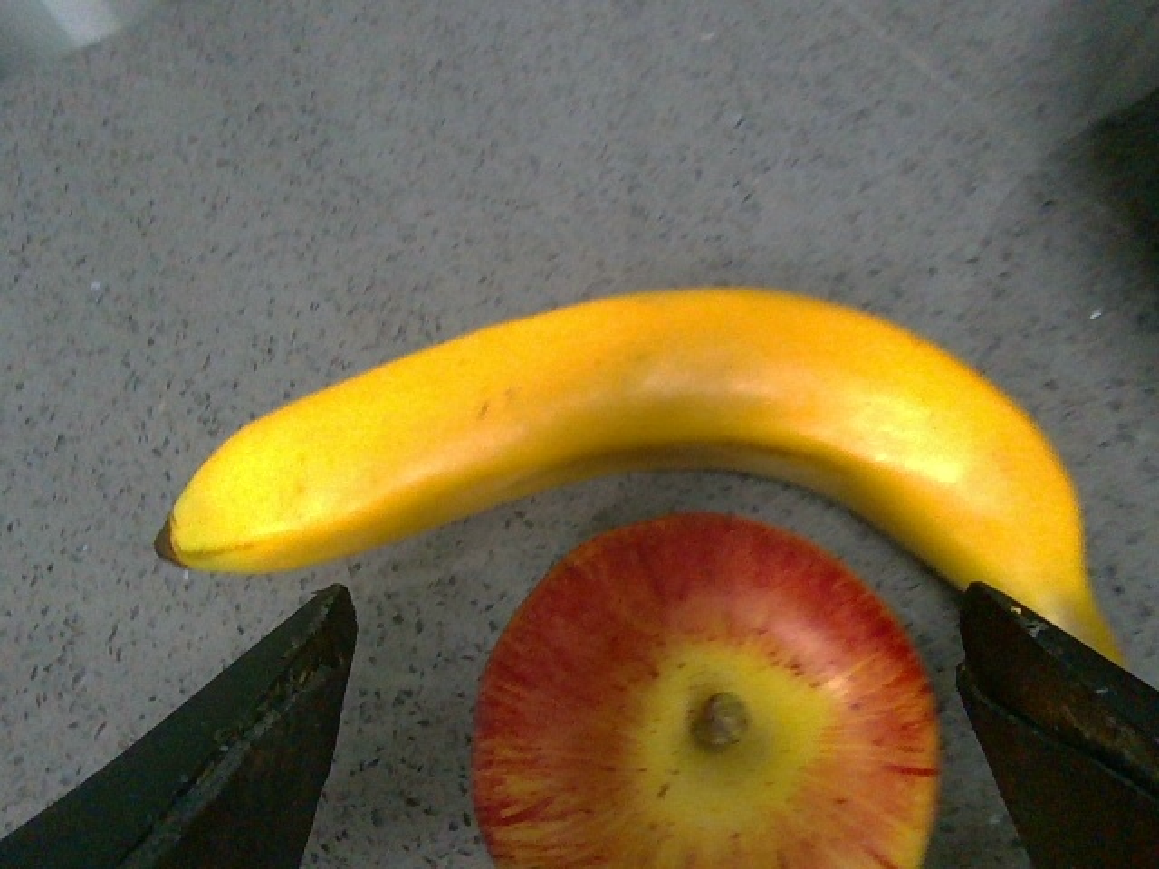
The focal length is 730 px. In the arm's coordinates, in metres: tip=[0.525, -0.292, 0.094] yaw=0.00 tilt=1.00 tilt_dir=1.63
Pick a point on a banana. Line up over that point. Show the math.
Banana: pixel (634, 408)
Where the gripper would land: (641, 597)
Gap right in the image ≈ 0.000 m
Gap up in the image ≈ 0.042 m
Image right, in the arm's axes = (cos(yaw), sin(yaw)) = (cos(0.00), sin(0.00)) = (1.000, 0.000)
Image up, in the arm's axes = (-sin(yaw), cos(yaw)) = (0.000, 1.000)
Move = gap right * image right + gap up * image up = 0.000 * (1.000, 0.000) + 0.042 * (0.000, 1.000) = (0.000, 0.042) m
New position = tip + move = (0.525, -0.292) + (0.000, 0.042) = (0.525, -0.250) m
Distance to move = sqrt(0.000^2 + 0.042^2) = 0.042 m
Lined up before moving (within 0.02 m)? 0.042 >= 0.02, so no
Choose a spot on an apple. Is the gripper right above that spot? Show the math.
Apple: pixel (707, 726)
Where the gripper would land: (641, 597)
Gap right in the image ≈ 0.008 m
Gap up in the image ≈ -0.017 m
Image right, in the arm's axes = (cos(yaw), sin(yaw)) = (cos(0.00), sin(0.00)) = (1.000, 0.000)
Image up, in the arm's axes = (-sin(yaw), cos(yaw)) = (0.000, 1.000)
Move = gap right * image right + gap up * image up = 0.008 * (1.000, 0.000) + (-0.017) * (0.000, 1.000) = (0.008, -0.017) m
New position = tip + move = (0.525, -0.292) + (0.008, -0.017) = (0.533, -0.309) m
Distance to move = sqrt(0.008^2 + (-0.017)^2) = 0.019 m
Lined up (within 0.02 m)? 0.019 < 0.02, so yes
